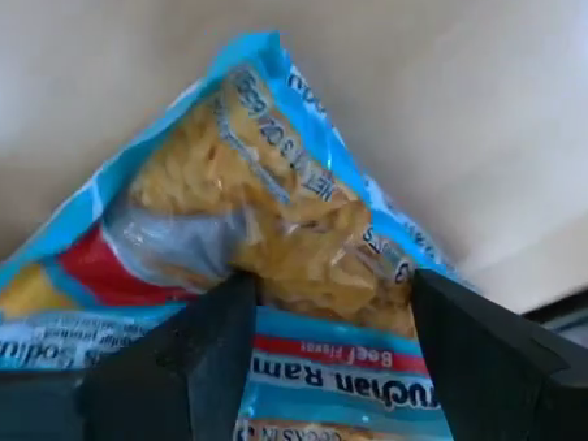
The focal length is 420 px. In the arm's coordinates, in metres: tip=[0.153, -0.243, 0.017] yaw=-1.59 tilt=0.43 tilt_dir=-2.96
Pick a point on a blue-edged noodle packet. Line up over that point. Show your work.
Blue-edged noodle packet: at (227, 234)
Spot straight below the gripper: (332, 284)
Offset right in the picture ≈ -0.026 m
Offset up in the picture ≈ 0.013 m
Picture right, in the arm's axes = (cos(yaw), sin(yaw)) = (cos(-1.59), sin(-1.59)) = (-0.019, -1.000)
Picture up, in the arm's axes = (-sin(yaw), cos(yaw)) = (1.000, -0.019)
Move = offset right × picture right + offset up × picture up = -0.026 × (-0.019, -1.000) + 0.013 × (1.000, -0.019) = (0.013, 0.026) m
New position = tip + move = (0.153, -0.243) + (0.013, 0.026) = (0.166, -0.217) m
Distance to move = √(0.013² + 0.026²) = 0.029 m
Lined up before the move (within 0.02 m)? 0.029 ≥ 0.02, so no
